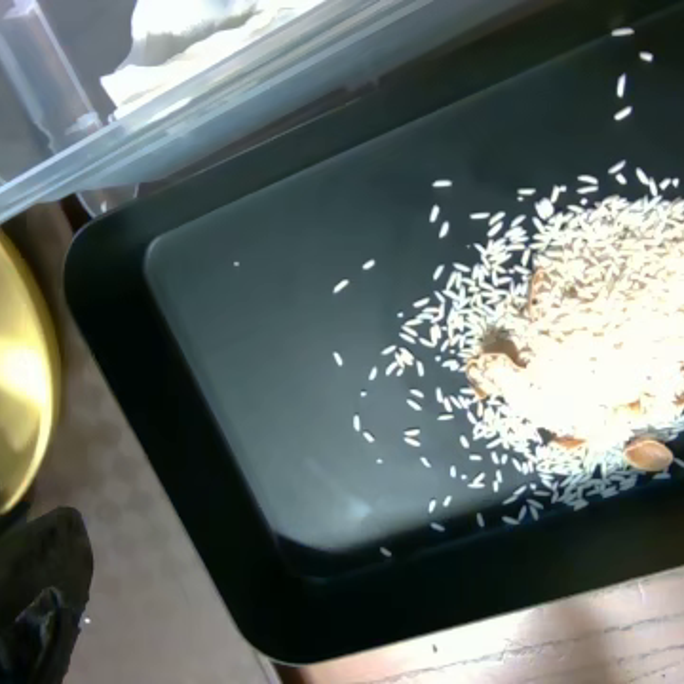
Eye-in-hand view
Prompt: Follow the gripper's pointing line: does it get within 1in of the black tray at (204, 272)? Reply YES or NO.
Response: NO.

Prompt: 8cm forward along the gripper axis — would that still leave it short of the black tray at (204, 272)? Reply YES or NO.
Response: YES.

